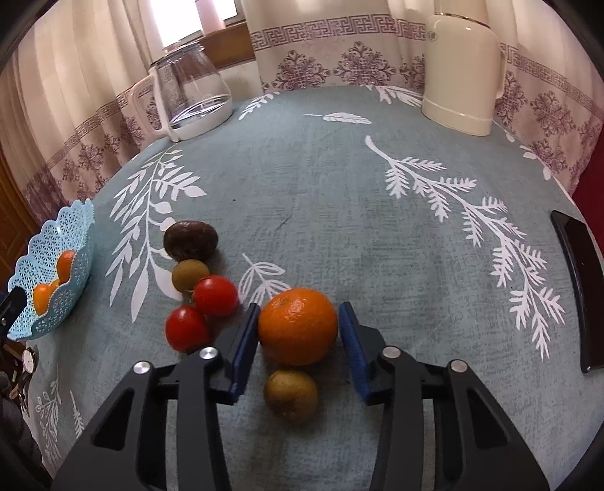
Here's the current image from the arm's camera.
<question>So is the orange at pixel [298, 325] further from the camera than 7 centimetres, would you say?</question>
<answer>Yes.</answer>
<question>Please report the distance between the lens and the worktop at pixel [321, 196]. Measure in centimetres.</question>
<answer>19.2 centimetres.</answer>
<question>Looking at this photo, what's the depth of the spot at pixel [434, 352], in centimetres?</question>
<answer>10.1 centimetres.</answer>
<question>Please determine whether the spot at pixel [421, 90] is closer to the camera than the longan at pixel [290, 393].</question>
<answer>No.</answer>
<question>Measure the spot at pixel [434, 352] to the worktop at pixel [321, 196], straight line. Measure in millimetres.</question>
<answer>145 millimetres.</answer>
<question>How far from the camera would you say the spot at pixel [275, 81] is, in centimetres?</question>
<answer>43.8 centimetres.</answer>
